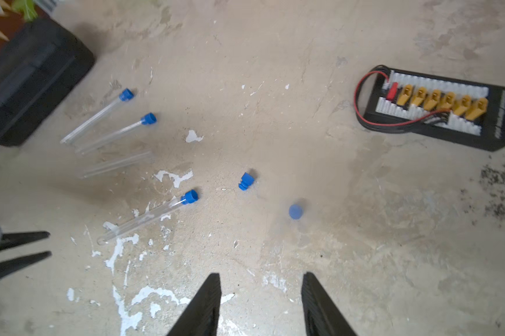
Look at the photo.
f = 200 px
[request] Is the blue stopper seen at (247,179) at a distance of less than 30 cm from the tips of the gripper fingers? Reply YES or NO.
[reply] YES.
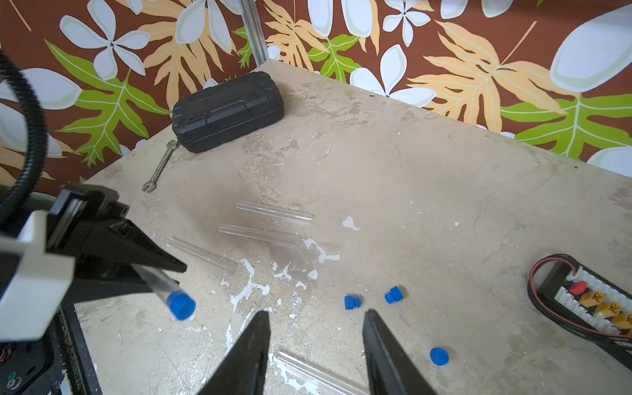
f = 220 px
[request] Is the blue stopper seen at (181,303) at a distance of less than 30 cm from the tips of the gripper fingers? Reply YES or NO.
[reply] YES.
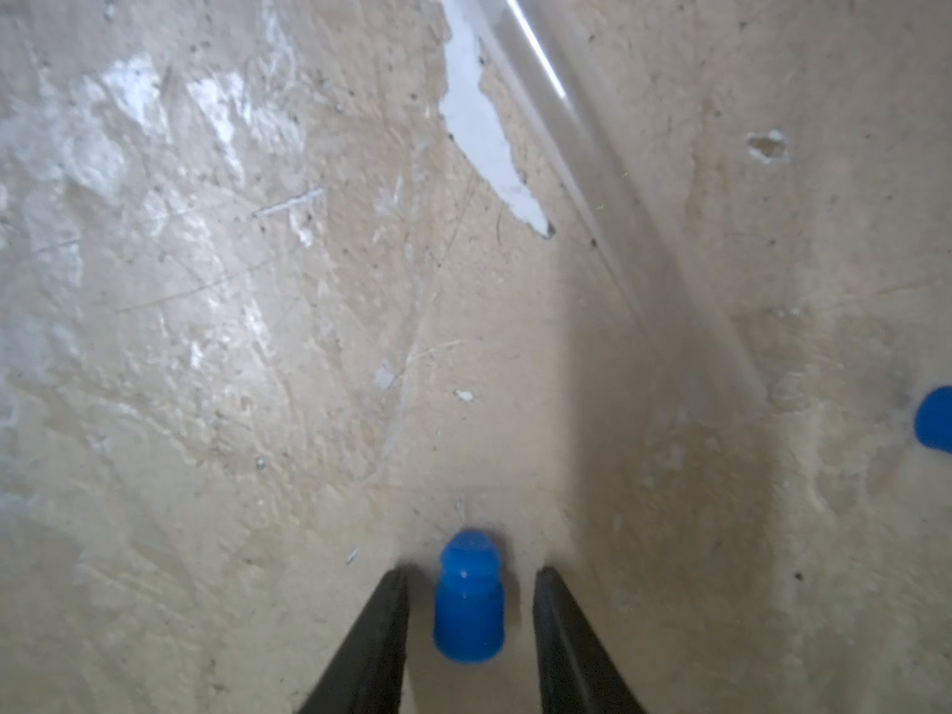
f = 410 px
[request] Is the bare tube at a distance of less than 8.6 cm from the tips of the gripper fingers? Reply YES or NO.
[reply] NO.
